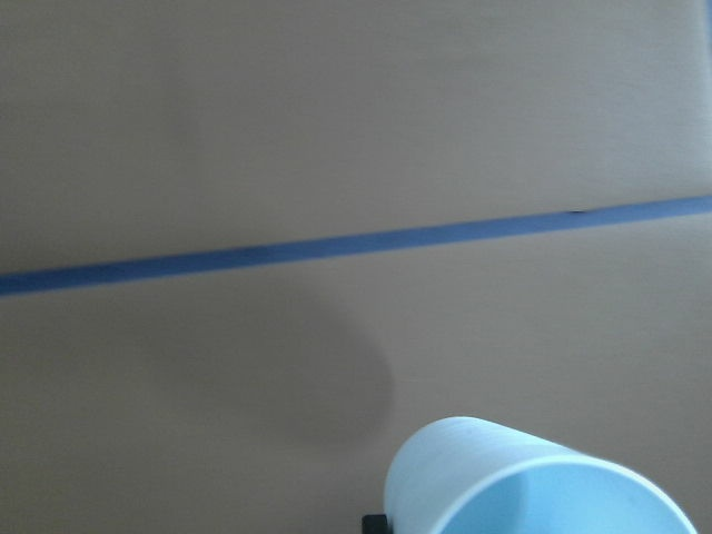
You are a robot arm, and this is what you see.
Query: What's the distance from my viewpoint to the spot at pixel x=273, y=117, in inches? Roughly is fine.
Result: It's roughly 10 inches from the lens.
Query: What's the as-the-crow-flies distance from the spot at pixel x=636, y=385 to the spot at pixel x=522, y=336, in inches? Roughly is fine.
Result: I'd say 3 inches.
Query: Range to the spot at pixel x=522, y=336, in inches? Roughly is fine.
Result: The camera is 10 inches from the spot at pixel x=522, y=336.
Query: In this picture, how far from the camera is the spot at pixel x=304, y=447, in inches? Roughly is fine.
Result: The depth is 10 inches.
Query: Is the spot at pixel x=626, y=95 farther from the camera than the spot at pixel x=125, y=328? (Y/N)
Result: Y
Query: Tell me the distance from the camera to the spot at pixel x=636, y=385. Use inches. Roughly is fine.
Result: Approximately 11 inches.
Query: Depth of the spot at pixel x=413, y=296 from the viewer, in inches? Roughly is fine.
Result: The camera is 10 inches from the spot at pixel x=413, y=296.
